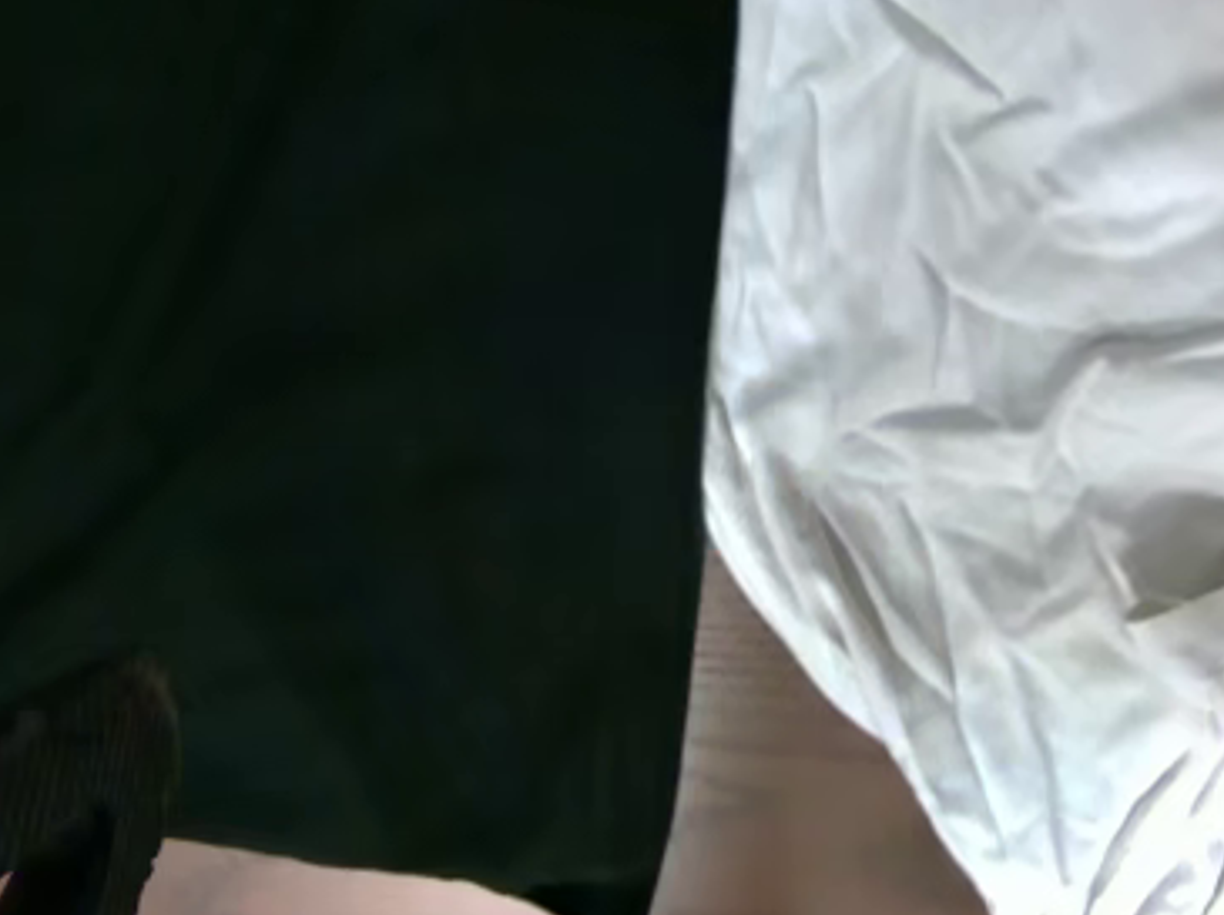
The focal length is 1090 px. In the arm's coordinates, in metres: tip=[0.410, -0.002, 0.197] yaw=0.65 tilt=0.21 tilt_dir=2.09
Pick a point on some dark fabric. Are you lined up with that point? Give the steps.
Dark fabric: at (196, 48)
Where the gripper would land: (694, 305)
Offset right in the image ≈ -0.130 m
Offset up in the image ≈ 0.067 m
Image right, in the arm's axes = (cos(yaw), sin(yaw)) = (cos(0.65), sin(0.65)) = (0.796, 0.605)
Image up, in the arm's axes = (-sin(yaw), cos(yaw)) = (-0.605, 0.796)
Move = offset right × image right + offset up × image up = -0.130 × (0.796, 0.605) + 0.067 × (-0.605, 0.796) = (-0.144, -0.025) m
Goal = tip + move = (0.410, -0.002) + (-0.144, -0.025) = (0.266, -0.027) m
Distance to move = √((-0.144)² + (-0.025)²) = 0.146 m
Lined up (within 0.02 m)? 0.146 ≥ 0.02, so no
